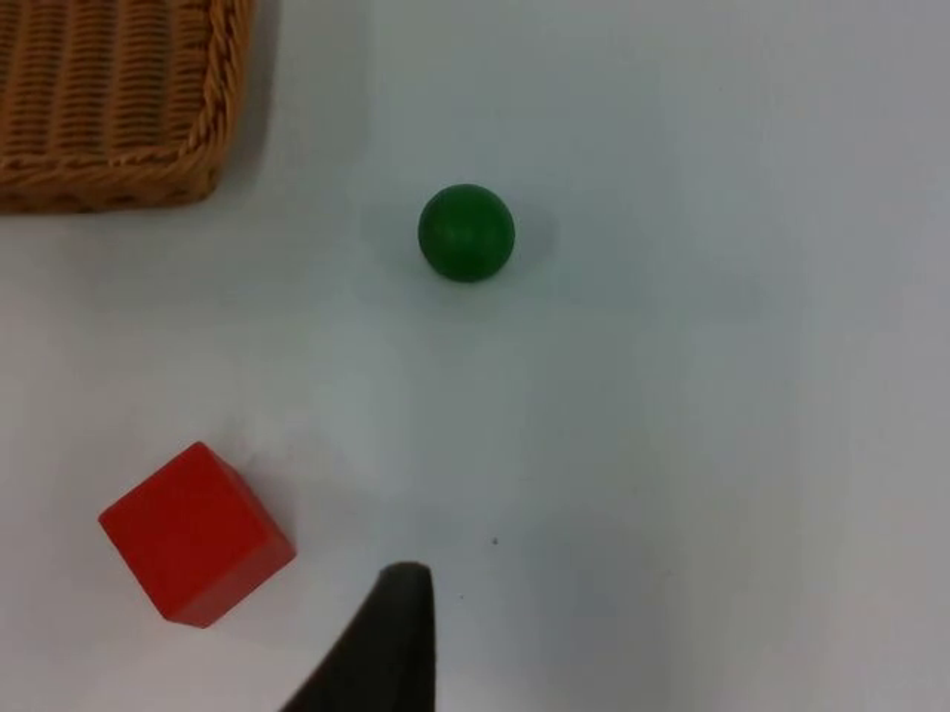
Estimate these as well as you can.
1. Is the green ball small enough across to fit a 10 cm opening?
yep
2. For this image, determine the depth of the green ball. I need it in cm.
39.6 cm
3. Compute the depth of the basket in camera coordinates. I need it in cm.
37.4 cm
4. what is distance of the red cube to the camera
I need it in cm.
34.1 cm
